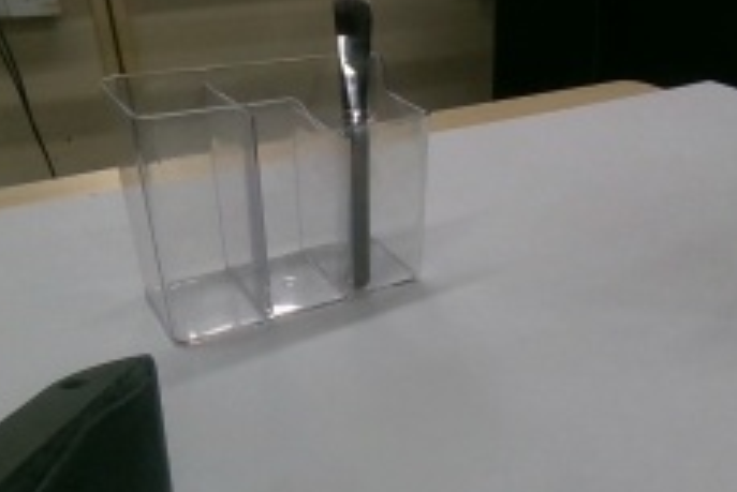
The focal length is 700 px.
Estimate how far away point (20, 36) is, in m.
1.259
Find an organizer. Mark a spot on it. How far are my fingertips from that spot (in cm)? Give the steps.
Where the fingertips would meet: pixel (485, 380), depth ≈ 11.4 cm
Organizer: pixel (236, 165), depth ≈ 27.2 cm
Forward = object depth − fingertip depth = 27.2 − 11.4 = 15.8 cm
Right of the fingertips ≈ -8.4 cm
Down from the fingertips ≈ -7.3 cm
Total distance = √(forward² + right² + down²) = √(15.8² + (-8.4)² + (-7.3)²) = 19.3 cm
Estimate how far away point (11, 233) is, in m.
0.383
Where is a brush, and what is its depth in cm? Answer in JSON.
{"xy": [352, 1], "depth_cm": 32.7}
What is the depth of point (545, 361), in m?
0.305
